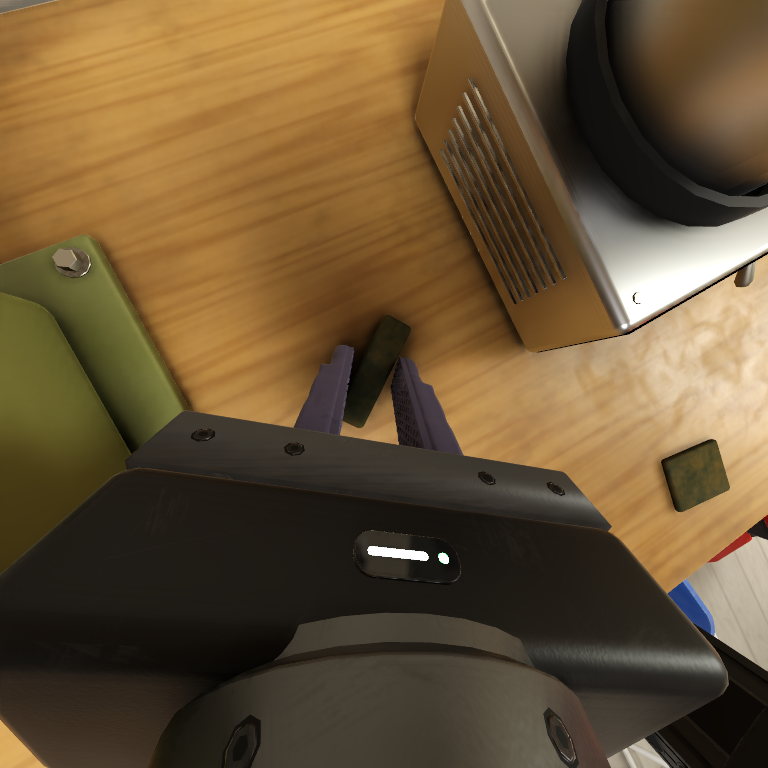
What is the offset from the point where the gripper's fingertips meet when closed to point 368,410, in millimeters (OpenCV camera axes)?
(-2, 27, -9)

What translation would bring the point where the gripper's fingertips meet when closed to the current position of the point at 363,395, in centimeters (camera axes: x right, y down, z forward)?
(-0.6, 1.8, -1.0)

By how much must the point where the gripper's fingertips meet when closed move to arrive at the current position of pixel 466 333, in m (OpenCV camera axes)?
(0.069, -0.027, 0.019)

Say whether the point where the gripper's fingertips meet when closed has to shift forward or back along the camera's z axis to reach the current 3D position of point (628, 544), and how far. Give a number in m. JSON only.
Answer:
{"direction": "forward", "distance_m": 0.035}

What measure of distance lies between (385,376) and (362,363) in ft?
0.056

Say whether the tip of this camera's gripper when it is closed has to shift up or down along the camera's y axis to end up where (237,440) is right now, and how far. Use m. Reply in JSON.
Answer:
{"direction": "down", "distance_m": 0.024}

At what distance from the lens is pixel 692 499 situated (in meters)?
0.225

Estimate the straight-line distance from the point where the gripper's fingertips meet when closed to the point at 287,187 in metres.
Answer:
0.137

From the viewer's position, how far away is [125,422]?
0.525 feet

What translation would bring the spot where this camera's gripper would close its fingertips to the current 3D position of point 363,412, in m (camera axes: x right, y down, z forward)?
(-0.006, 0.029, -0.010)

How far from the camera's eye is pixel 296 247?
188 mm

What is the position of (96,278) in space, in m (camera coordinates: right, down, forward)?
(-0.167, -0.061, 0.160)

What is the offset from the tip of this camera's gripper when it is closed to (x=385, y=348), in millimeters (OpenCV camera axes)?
(8, -13, -7)

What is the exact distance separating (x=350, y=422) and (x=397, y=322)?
0.235 ft

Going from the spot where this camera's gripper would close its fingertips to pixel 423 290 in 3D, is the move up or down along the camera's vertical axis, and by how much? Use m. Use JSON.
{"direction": "up", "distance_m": 0.058}

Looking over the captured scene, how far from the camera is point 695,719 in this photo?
1.573ft

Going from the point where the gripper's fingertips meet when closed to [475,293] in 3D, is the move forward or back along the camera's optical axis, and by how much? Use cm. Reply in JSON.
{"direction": "forward", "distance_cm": 2.2}

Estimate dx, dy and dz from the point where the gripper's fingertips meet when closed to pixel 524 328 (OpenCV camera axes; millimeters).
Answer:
(105, -28, 7)

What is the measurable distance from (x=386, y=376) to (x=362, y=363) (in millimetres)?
18

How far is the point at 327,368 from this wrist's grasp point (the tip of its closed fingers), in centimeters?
5.2
